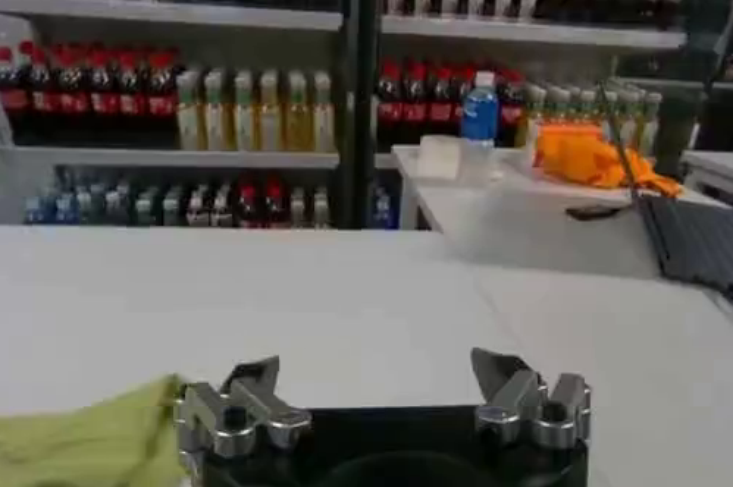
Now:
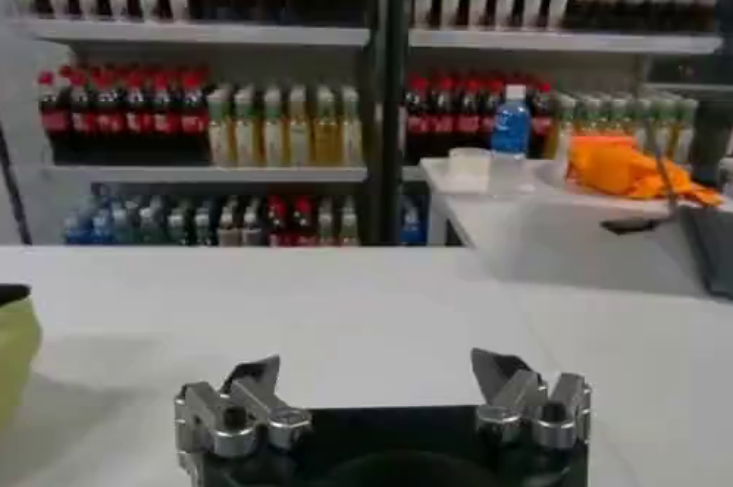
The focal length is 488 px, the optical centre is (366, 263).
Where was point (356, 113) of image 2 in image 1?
[328, 99]
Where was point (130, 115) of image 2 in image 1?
[94, 95]
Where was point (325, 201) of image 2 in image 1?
[297, 189]
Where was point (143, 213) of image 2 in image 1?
[109, 197]
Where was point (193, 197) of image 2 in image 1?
[161, 181]
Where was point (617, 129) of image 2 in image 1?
[585, 120]
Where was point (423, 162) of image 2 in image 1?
[395, 148]
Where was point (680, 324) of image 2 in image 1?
[637, 307]
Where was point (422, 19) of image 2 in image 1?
[396, 5]
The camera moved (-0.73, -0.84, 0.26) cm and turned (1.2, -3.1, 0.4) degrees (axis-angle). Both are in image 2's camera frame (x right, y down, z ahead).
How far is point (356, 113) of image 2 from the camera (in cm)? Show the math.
Match in image 1: (328, 99)
Lens distortion: small
Without the rotation = (328, 99) rotated by (-1.2, 3.1, -0.4) degrees = (354, 111)
Shift in x = 354 - 356 = -2 px, too small to triangulate
Estimated depth: about 133.9 cm
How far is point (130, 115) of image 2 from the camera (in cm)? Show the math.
Match in image 1: (94, 95)
Lens distortion: small
Without the rotation = (94, 95) rotated by (-1.2, 3.1, -0.4) degrees = (128, 113)
Shift in x = 128 - 130 = -2 px, too small to triangulate
Estimated depth: about 128.7 cm
